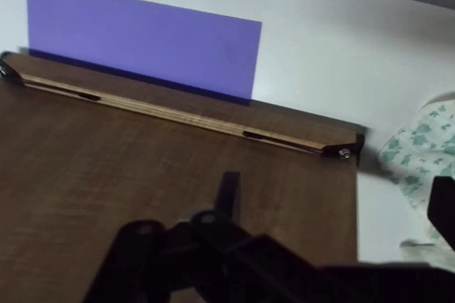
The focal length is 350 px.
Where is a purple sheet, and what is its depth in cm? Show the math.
Position in the image: (186, 46)
Edges: (28, 19), (255, 60)
Span in pixels = sqrt((255 - 28)**2 + (60 - 19)**2) = 231 px
True span ~ 26.0 cm
Depth = focal length * true span / span in pixels = 350 * 26.0 / 231 = 39.4 cm
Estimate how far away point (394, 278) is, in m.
0.092
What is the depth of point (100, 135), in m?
0.340
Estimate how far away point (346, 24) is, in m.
0.368
